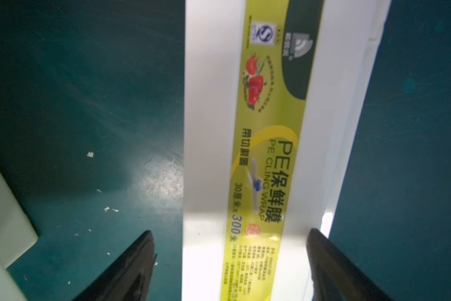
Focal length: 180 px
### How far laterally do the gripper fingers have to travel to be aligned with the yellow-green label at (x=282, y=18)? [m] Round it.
right 0.02 m

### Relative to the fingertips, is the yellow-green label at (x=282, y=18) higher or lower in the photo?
higher

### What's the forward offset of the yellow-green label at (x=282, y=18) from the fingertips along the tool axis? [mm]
around 24 mm

